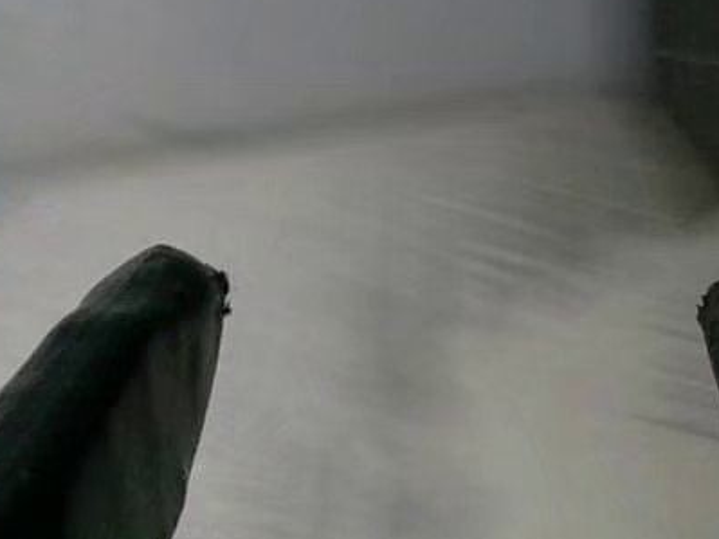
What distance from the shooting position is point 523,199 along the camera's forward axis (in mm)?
921

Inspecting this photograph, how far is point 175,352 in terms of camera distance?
84mm

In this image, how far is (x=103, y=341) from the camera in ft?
0.24

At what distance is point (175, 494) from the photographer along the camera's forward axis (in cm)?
8.8

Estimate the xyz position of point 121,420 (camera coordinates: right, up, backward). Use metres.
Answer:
(-0.022, -0.014, -0.070)

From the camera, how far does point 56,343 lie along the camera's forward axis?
7.5 cm

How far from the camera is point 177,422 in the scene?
85 mm

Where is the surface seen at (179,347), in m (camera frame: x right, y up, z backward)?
(-0.020, -0.009, -0.085)

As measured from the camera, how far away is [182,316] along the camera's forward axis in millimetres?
87

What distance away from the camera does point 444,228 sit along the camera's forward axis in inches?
35.83

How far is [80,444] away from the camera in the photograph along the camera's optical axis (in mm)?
64
